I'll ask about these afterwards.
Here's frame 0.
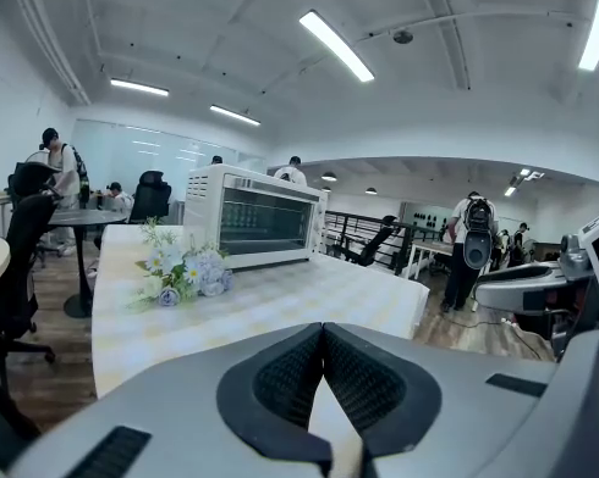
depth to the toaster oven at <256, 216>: 2 feet
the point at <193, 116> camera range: 14 feet
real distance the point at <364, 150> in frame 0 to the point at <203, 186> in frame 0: 13 feet
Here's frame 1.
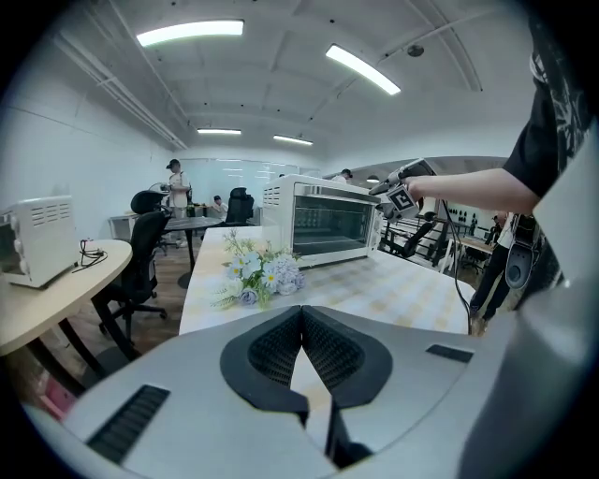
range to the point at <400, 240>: 7 feet
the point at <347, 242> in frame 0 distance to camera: 9 feet
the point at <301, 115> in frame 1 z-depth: 13 feet
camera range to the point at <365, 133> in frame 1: 12 feet
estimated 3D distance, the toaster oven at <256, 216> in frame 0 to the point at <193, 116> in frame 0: 19 feet
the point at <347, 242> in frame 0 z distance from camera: 9 feet
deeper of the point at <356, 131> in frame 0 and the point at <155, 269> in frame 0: the point at <356, 131> in frame 0
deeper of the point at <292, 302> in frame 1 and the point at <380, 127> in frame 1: the point at <380, 127> in frame 1
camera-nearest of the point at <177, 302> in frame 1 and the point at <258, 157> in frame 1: the point at <177, 302> in frame 1
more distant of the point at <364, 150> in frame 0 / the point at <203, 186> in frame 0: the point at <364, 150> in frame 0
